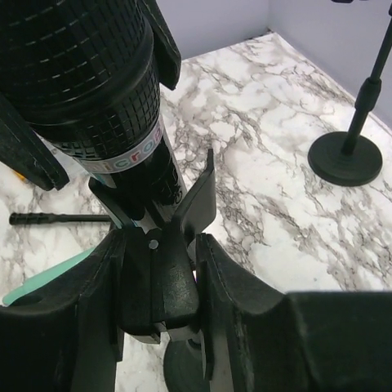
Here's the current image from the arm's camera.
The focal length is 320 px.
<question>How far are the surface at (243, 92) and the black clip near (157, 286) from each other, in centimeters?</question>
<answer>61.7 centimeters</answer>
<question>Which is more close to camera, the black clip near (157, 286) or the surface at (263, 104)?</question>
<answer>The black clip near (157, 286)</answer>
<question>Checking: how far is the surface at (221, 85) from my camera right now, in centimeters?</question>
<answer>68.8 centimeters</answer>
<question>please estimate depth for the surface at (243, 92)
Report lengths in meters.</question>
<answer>0.665 meters</answer>
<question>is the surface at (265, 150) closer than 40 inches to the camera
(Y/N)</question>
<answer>Y</answer>
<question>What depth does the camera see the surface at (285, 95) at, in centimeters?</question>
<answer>64.8 centimeters</answer>
